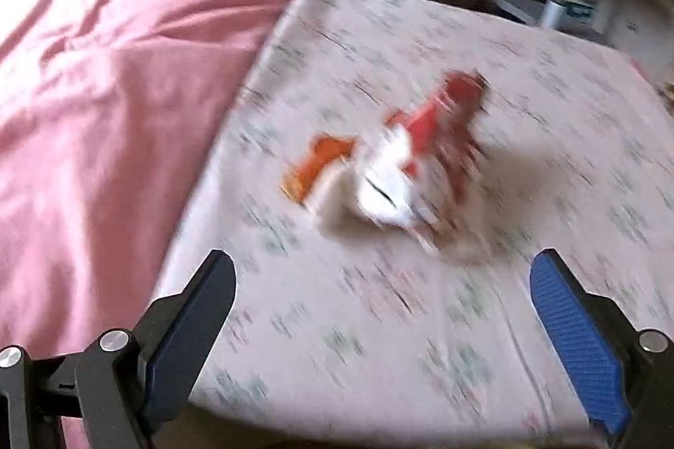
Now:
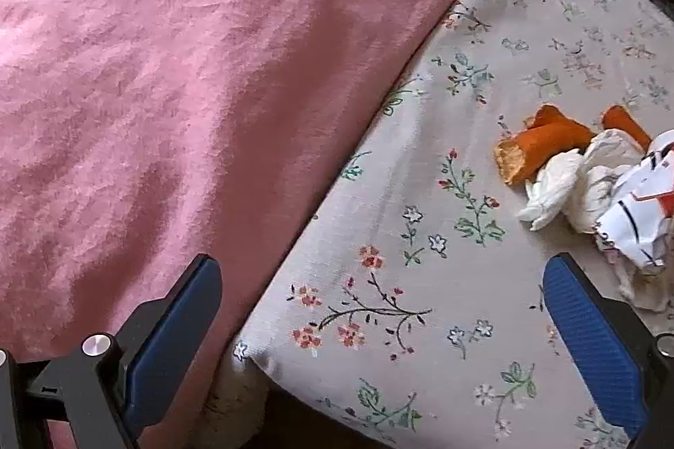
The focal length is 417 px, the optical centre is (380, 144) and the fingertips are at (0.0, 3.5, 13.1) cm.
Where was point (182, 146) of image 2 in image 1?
[68, 248]
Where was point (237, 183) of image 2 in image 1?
[106, 261]
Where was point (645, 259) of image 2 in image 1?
[410, 221]
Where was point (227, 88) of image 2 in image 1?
[84, 204]
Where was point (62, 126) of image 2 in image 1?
out of view
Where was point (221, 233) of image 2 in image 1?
[104, 296]
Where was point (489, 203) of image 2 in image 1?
[286, 223]
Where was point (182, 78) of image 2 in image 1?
[59, 206]
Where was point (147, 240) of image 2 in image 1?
[62, 312]
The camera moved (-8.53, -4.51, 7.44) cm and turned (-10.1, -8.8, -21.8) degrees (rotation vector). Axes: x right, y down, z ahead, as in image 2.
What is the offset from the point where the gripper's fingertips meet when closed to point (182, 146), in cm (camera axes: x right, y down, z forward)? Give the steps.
Same point in image 1: (68, 248)
Lens distortion: noticeable, but triangulation still works here
Without the rotation = (68, 248) rotated by (10.1, 8.8, 21.8) degrees = (157, 69)
Disparity in y = 69 - 146 = -77 px
Pixels from centre = 69 - 144 = -75 px
Depth = (focal length × move down - pixels from centre × move ahead) / disparity = (417 × (-4.51) - (-75) × 7.44) / (-77) = (-1880.67 - (-558)) / (-77) = -1322.67 / (-77) = 17.2 cm
Right of the camera ≈ -8.9 cm
Down from the camera ≈ 0.1 cm
From the fingertips = (right, down, depth) - fingertips = (-8.9, 0.1, 17.2) - (0.0, 3.5, 13.1) = (-8.9, -3.4, 4.1) cm
Is that point where the fingertips would close? no
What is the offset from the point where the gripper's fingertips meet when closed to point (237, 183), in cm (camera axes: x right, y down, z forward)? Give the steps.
Same point in image 1: (106, 261)
Lens distortion: noticeable, but triangulation still works here
Without the rotation = (106, 261) rotated by (10.1, 8.8, 21.8) degrees = (184, 93)
Disparity in y = 93 - 183 = -90 px
Pixels from centre = 93 - 144 = -51 px
Depth = (focal length × move down - pixels from centre × move ahead) / disparity = (417 × (-4.51) - (-51) × 7.44) / (-90) = (-1880.67 - (-379.44)) / (-90) = -1501.23 / (-90) = 16.7 cm
Right of the camera ≈ -6.0 cm
Down from the camera ≈ 1.6 cm
From the fingertips = (right, down, depth) - fingertips = (-6.0, 1.6, 16.7) - (0.0, 3.5, 13.1) = (-6.0, -1.9, 3.6) cm
Is that point where the fingertips would close? no
